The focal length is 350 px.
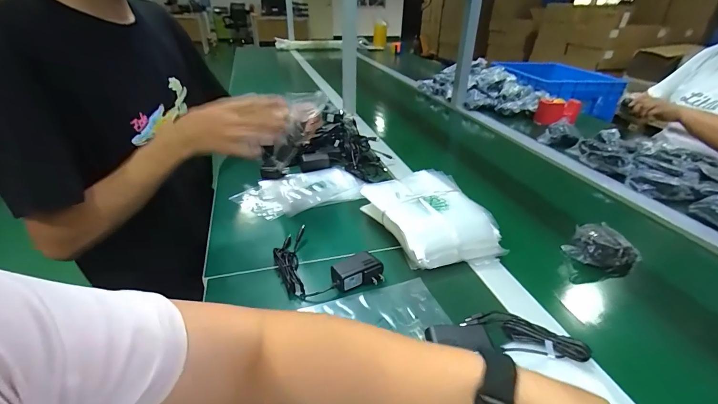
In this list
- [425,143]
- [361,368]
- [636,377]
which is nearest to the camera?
[361,368]

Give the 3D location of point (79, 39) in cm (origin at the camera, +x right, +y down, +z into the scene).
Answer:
(-40.6, -23.7, 50.5)

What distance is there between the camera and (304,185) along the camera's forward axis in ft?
2.53

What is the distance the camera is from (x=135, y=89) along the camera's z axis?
556 millimetres

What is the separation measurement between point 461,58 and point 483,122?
0.852 ft

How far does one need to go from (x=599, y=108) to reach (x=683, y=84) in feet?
1.43

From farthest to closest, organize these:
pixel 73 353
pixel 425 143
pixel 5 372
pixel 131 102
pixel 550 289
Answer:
pixel 425 143, pixel 550 289, pixel 131 102, pixel 73 353, pixel 5 372

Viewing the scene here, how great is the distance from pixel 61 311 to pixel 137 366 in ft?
0.16

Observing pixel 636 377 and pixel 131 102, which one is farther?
pixel 131 102

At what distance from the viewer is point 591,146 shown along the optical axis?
3.030 ft

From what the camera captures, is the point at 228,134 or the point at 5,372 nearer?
the point at 5,372

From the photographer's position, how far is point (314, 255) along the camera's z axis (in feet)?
1.87

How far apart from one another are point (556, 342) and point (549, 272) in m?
0.72

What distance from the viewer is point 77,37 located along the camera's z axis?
0.51 m

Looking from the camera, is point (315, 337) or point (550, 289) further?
point (550, 289)

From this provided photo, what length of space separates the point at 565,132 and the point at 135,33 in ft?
3.62

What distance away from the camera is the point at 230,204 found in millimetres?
691

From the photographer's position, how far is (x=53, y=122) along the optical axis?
1.605ft

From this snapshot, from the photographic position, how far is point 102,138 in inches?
20.80

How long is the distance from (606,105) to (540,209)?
87.3 cm

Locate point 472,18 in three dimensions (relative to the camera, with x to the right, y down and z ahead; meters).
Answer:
(0.401, -0.649, 1.230)

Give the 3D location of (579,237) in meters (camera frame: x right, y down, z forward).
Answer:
(0.379, 0.060, 0.599)

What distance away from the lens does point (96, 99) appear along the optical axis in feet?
1.69
